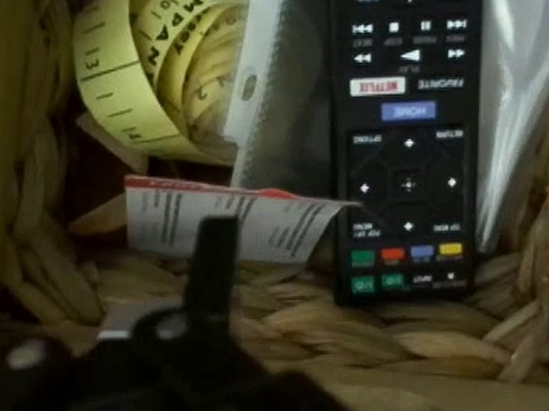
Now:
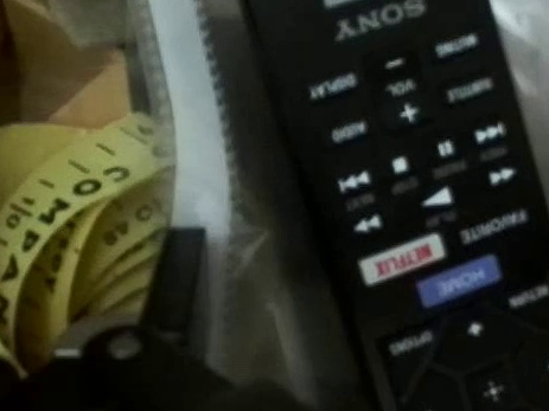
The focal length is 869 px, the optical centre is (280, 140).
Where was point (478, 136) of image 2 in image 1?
[448, 24]
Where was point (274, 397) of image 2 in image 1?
on the gripper
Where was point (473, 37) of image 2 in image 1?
out of view
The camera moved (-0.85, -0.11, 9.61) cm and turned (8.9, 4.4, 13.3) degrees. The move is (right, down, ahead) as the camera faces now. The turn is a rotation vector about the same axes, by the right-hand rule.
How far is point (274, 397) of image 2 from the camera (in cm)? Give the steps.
Same point in image 1: it moves with the camera, so can't triangulate
Depth by eye ≈ 9.6 cm
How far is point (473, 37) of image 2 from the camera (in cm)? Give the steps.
Same point in image 1: out of view, so can't triangulate
Depth by eye ≈ 15.6 cm
